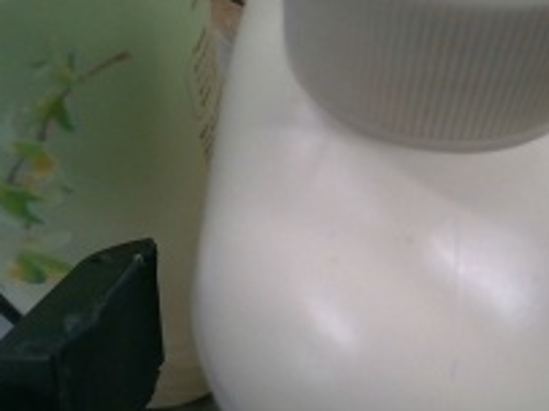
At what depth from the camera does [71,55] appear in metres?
0.098

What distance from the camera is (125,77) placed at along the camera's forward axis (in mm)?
107

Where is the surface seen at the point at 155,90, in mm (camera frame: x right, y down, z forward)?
(-22, -22, 115)

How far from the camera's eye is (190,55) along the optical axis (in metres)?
0.122

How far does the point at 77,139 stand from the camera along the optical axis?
10.9 centimetres

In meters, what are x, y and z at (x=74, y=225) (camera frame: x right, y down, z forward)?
(-0.041, 0.004, 0.125)

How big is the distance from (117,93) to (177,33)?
17 mm

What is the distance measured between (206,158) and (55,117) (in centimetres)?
4.4

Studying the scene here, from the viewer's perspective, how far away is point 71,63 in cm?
9.9

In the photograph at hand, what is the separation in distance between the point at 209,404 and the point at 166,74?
0.153m

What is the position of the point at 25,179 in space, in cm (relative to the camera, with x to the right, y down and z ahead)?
(-4.6, -0.5, 11.2)

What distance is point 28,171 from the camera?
0.111m

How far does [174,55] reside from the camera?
115 millimetres

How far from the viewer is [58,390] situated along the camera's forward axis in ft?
0.222

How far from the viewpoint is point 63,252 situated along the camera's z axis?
0.430 ft
